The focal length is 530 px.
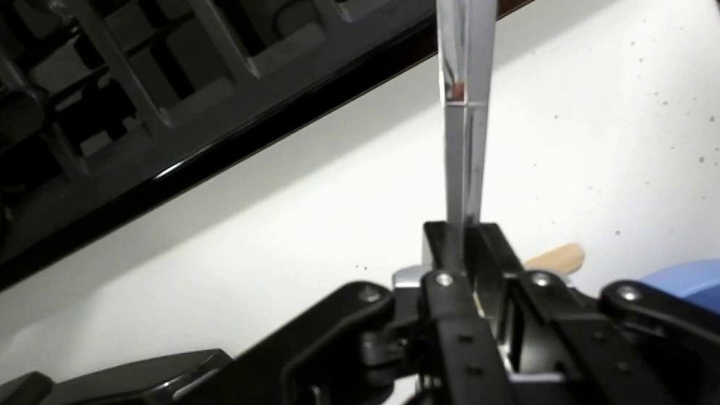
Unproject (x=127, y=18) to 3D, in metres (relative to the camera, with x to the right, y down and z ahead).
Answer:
(-0.122, -0.096, 0.277)

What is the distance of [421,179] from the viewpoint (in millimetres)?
298

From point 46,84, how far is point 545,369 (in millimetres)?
286

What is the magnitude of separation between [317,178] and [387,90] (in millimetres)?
64

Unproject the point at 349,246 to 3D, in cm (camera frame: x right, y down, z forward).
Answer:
(-0.6, 2.6, 31.1)

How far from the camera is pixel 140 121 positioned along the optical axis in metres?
0.279

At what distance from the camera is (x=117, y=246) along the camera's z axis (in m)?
0.328

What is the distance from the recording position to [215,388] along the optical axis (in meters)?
0.092

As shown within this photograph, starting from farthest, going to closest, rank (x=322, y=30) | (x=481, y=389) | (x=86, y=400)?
(x=86, y=400) > (x=322, y=30) > (x=481, y=389)

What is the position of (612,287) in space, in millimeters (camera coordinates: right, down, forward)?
(59, 20, 122)

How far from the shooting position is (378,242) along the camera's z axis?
309 mm

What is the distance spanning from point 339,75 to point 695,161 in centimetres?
19.8

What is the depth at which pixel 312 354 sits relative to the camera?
0.329ft

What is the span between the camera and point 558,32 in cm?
27.4

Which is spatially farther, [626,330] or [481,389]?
[626,330]

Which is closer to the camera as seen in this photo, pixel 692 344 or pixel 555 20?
pixel 692 344

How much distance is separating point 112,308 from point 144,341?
2.9 cm

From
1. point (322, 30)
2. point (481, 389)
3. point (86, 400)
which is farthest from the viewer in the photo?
point (86, 400)

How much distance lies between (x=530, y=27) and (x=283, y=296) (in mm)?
207

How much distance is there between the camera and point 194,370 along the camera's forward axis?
12.07 inches

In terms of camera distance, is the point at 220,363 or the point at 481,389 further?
the point at 220,363

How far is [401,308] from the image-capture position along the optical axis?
125mm

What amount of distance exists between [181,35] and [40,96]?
74mm
